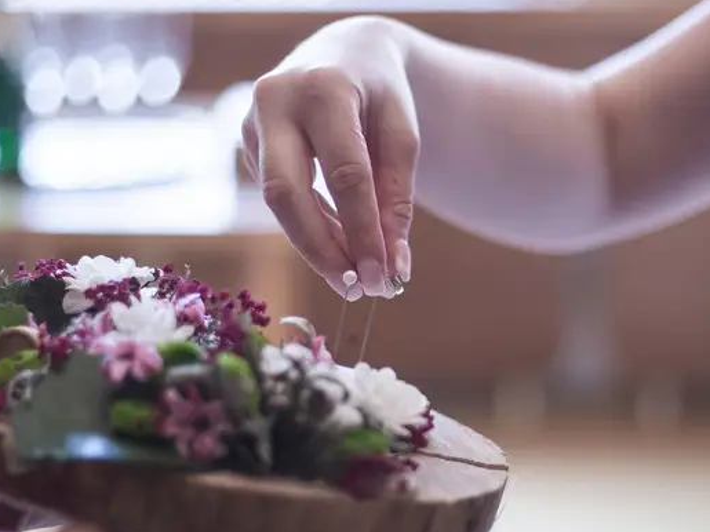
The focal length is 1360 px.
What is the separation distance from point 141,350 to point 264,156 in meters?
0.20

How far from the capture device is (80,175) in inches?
96.4

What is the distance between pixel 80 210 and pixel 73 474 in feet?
4.87

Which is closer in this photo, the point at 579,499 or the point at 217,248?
the point at 217,248

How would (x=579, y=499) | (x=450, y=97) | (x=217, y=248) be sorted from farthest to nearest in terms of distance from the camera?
(x=579, y=499)
(x=217, y=248)
(x=450, y=97)

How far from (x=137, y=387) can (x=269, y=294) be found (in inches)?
54.6

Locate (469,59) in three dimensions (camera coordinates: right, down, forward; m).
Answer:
(0.10, -0.18, 1.18)

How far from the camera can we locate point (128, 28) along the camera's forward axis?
3.31 m

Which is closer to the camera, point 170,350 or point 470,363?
point 170,350

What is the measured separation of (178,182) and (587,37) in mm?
1391

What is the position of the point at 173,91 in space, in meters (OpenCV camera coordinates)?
(-0.43, -0.41, 3.23)

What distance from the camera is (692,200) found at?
50.6 inches

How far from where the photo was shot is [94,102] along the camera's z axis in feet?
10.5

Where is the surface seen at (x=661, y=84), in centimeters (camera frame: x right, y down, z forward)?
(28, -16, 124)

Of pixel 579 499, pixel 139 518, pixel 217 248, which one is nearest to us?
pixel 139 518

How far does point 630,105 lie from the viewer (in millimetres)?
1257

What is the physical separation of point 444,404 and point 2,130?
1.48 m

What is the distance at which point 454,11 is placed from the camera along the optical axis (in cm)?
331

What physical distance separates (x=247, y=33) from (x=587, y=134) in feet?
7.09

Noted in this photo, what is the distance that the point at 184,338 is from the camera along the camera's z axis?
750mm

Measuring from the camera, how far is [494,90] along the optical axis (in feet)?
3.93

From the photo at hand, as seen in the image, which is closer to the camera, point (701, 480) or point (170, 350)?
point (170, 350)

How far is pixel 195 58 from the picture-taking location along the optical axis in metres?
3.33
